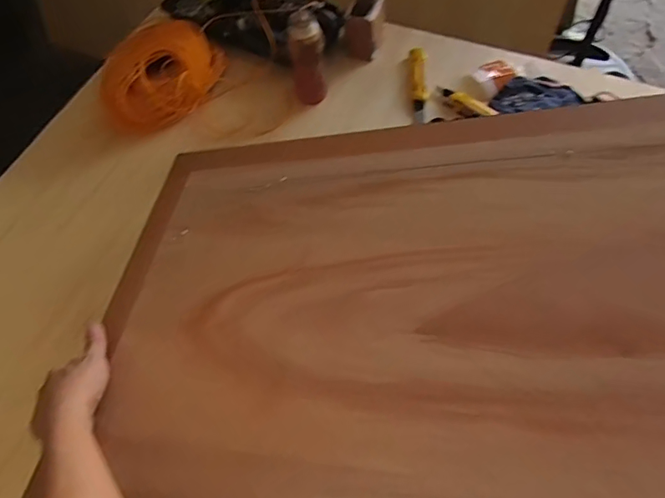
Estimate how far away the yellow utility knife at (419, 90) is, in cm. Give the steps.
Edge pixels: (415, 47), (421, 124)
Physical size parallel to the image plane ≈ 14.0 cm
Apparent size = √((421 − 415)² + (124 − 47)²) = 77 px
Focal length ≈ 490 px
Distance from the camera = focal length × physical size ÷ apparent size = 490 × 14.0 ÷ 77 = 89.1 cm
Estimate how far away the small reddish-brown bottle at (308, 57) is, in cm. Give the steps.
Edge pixels: (304, 9), (309, 105)
Physical size parallel to the image plane ≈ 16.3 cm
Apparent size = √((309 − 304)² + (105 − 9)²) = 96 px
Distance from the camera = focal length × physical size ÷ apparent size = 490 × 16.3 ÷ 96 = 83.2 cm
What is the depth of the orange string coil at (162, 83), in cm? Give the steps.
Edge pixels: (112, 122), (205, 34)
Physical size parallel to the image plane ≈ 22.5 cm
Apparent size = √((205 − 112)² + (122 − 34)²) = 128 px
Distance from the camera = focal length × physical size ÷ apparent size = 490 × 22.5 ÷ 128 = 86.1 cm
